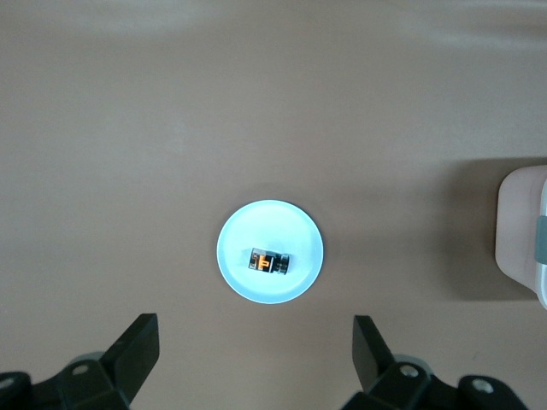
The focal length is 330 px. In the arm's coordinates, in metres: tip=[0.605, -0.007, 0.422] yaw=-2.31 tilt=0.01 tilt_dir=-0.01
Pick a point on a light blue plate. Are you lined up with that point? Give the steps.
Light blue plate: pixel (278, 226)
Going straight down, the gripper lands at: (272, 224)
Offset right in the picture ≈ 0.010 m
Offset up in the picture ≈ -0.004 m
Picture right, in the arm's axes = (cos(yaw), sin(yaw)) = (cos(-2.31), sin(-2.31)) = (-0.674, -0.739)
Picture up, in the arm's axes = (-sin(yaw), cos(yaw)) = (0.739, -0.674)
Move = offset right * picture right + offset up * picture up = 0.010 * (-0.674, -0.739) + (-0.004) * (0.739, -0.674) = (-0.010, -0.005) m
Target = tip + move = (0.605, -0.007) + (-0.010, -0.005) = (0.595, -0.012) m
Length of the move = sqrt((-0.010)^2 + (-0.005)^2) = 0.011 m
Lined up (within 0.02 m)? 0.011 < 0.02, so yes
